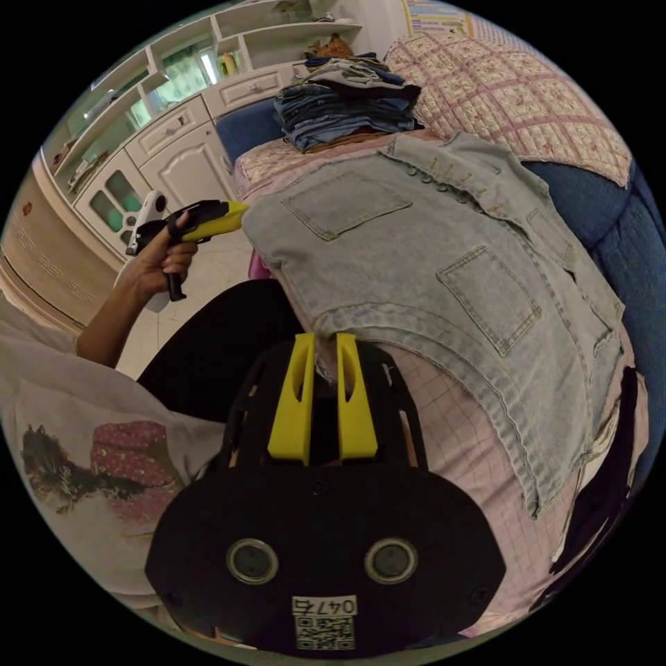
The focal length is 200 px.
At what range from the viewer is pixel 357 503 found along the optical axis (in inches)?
1.75
